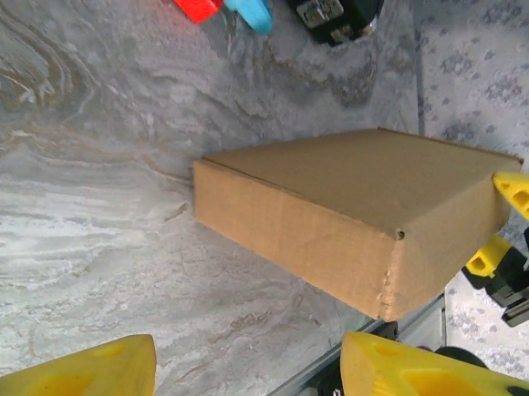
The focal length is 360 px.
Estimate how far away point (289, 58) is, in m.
0.360
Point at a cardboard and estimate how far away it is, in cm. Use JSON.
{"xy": [376, 214], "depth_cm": 19.3}
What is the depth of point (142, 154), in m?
0.257
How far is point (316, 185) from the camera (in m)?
0.231
